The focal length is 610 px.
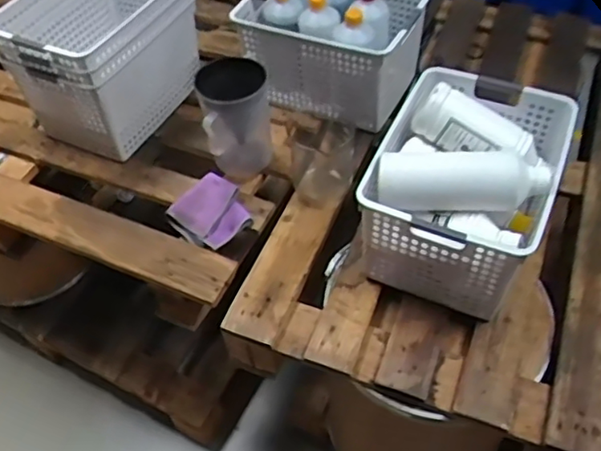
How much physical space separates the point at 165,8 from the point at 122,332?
860 mm

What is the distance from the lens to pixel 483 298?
93.6 cm

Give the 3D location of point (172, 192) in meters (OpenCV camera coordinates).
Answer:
(-0.256, -0.066, 1.204)

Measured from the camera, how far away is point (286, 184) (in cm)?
124.0

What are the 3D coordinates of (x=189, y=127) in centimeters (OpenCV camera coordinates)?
(-24.1, -21.4, 131.5)

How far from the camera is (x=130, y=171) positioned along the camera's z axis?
123.4cm

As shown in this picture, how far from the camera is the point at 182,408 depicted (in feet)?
4.783

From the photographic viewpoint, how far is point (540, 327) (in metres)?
1.022

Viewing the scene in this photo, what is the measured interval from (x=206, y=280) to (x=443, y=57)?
80.0 cm

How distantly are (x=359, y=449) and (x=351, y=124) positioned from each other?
2.293ft

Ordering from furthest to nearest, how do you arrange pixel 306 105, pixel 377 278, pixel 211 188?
1. pixel 306 105
2. pixel 211 188
3. pixel 377 278

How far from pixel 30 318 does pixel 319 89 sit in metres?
1.006

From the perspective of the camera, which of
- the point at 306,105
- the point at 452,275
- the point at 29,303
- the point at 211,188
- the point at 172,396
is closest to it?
the point at 452,275

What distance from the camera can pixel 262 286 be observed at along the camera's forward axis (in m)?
1.037

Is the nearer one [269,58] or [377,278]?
[377,278]

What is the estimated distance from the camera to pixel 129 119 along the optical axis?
3.982 ft

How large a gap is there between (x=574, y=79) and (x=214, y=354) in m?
1.215

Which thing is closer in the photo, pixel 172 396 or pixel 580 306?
pixel 580 306

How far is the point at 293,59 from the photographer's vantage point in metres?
1.212

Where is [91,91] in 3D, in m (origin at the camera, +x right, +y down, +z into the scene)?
(-0.381, -0.244, 1.099)

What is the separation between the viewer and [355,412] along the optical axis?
1303 millimetres

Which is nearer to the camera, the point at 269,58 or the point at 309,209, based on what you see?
the point at 309,209

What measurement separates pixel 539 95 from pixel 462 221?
0.304 m
